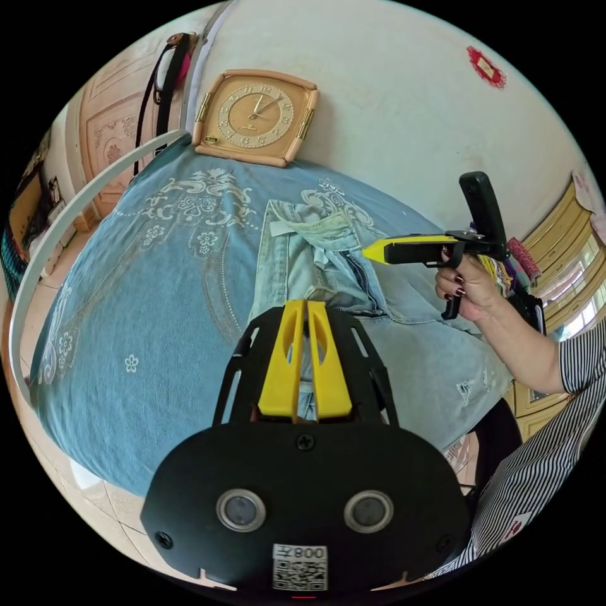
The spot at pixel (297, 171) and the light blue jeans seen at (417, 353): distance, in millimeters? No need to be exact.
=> 679 mm
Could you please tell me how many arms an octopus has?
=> Eight arms
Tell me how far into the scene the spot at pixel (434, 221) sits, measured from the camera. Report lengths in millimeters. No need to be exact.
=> 871 mm
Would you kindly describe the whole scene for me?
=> A pair of light blue jeans lies on a blue cover with white floral patterns, with a tan clock standing against the pale wall behind it. A person in a striped top holds a black and yellow gripper on the right, while another gripper with yellow jaws fills the foreground. A carved door with belts or straps hanging near it is visible on the left.
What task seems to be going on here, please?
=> Handling or folding jeans with grippers
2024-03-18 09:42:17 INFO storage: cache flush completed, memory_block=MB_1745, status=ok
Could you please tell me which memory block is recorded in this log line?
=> The memory block recorded is MB_1745.
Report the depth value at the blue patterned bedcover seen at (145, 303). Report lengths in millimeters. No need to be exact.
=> 204 mm
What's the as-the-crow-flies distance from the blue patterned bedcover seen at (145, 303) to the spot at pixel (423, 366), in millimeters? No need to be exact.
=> 499 mm
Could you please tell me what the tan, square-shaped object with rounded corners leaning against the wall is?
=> It is an analog clock.
